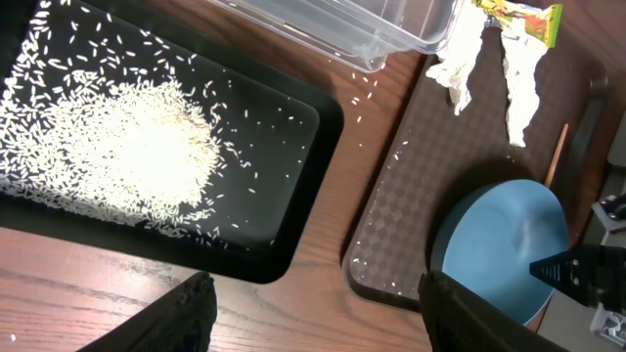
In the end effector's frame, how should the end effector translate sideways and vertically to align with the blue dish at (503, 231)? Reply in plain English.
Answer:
The in-plane displacement from the gripper axis to the blue dish at (503, 231) amounts to 10.1 in to the right and 7.3 in down.
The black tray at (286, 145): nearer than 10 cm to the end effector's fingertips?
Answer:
no
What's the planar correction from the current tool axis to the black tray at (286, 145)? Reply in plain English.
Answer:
The alignment correction needed for the black tray at (286, 145) in the gripper frame is 1.1 in to the left and 1.6 in down.
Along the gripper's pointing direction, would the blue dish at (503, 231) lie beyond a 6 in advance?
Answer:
yes
